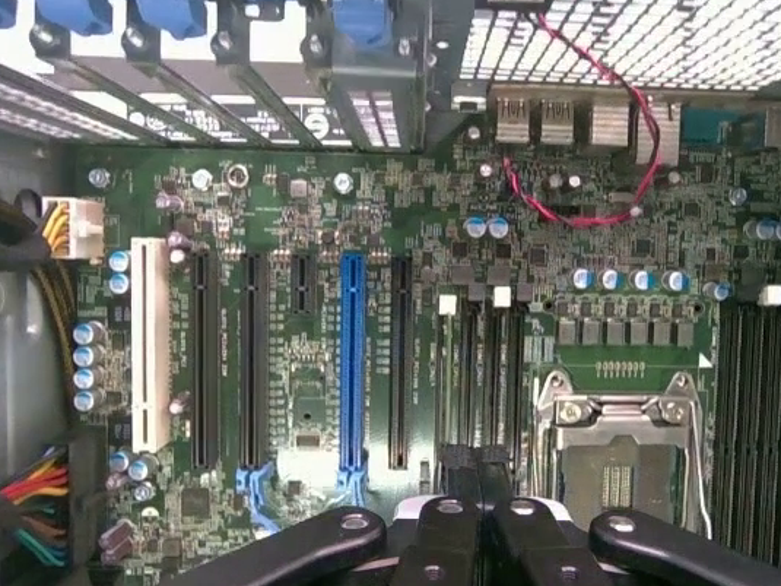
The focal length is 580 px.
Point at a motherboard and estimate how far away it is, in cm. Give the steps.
Pixel: (320, 319)
Edges: (80, 371), (718, 331)
Size in the image = sqrt((718 - 80)^2 + (371 - 331)^2) = 639 px
Physical size: about 27.0 cm
Depth = focal length * physical size / size in the image = 580 * 27.0 / 639 = 24.5 cm
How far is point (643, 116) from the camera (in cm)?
21.7
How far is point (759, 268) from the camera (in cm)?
25.1
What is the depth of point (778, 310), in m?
0.247
